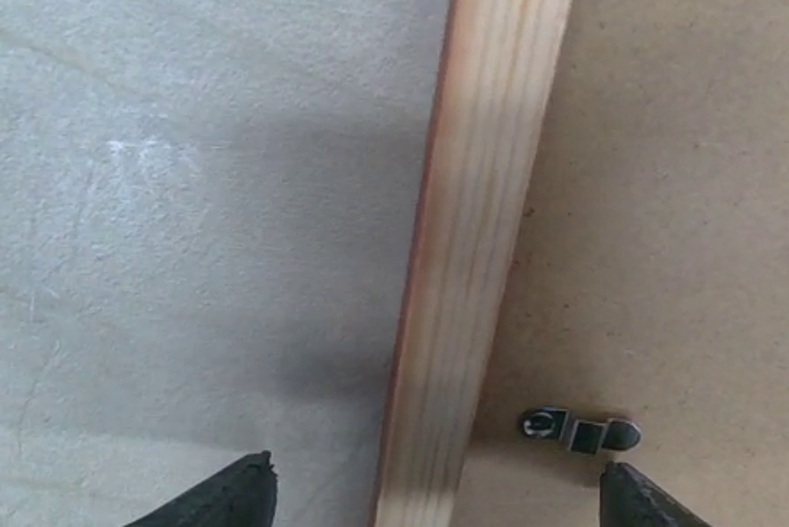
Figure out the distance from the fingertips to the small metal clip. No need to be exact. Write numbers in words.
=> Four centimetres.
